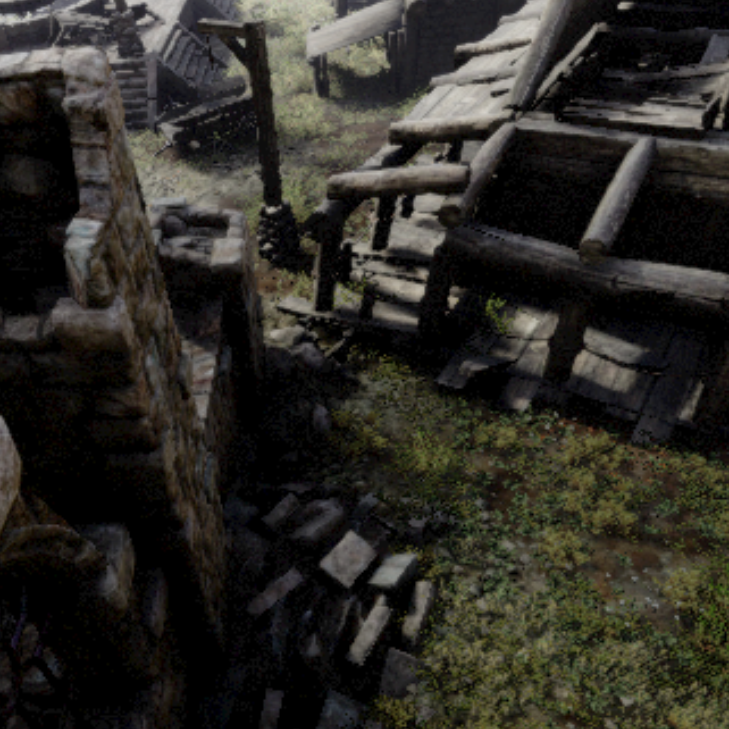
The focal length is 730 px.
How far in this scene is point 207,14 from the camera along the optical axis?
29.9 metres

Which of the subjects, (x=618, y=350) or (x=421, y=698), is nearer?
(x=421, y=698)

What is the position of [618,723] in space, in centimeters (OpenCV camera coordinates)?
(261, 376, 757)

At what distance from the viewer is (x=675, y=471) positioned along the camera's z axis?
11.0m

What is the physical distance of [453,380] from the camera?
12.7 m

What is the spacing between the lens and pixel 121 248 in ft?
15.9

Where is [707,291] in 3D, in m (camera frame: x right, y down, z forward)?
(4.57, -0.90, 10.73)

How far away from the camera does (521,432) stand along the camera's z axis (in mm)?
11787

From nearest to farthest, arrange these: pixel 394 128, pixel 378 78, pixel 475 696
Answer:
pixel 475 696 → pixel 394 128 → pixel 378 78

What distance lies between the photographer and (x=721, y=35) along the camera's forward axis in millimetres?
15577

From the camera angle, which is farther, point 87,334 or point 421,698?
point 421,698

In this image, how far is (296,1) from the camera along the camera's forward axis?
107ft

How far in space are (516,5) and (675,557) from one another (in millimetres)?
18517

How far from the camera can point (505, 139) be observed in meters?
12.9

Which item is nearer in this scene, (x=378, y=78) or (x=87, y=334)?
(x=87, y=334)

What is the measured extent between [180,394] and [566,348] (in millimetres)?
7613

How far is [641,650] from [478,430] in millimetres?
4418

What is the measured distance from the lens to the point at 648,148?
12.3 meters

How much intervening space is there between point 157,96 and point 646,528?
1961 cm

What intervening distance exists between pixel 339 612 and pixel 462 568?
1837 millimetres

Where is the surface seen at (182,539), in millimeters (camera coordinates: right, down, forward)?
(-1585, 1528, 6032)

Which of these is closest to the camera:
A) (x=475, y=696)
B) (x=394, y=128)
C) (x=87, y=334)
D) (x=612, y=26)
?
(x=87, y=334)

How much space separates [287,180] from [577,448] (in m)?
10.6
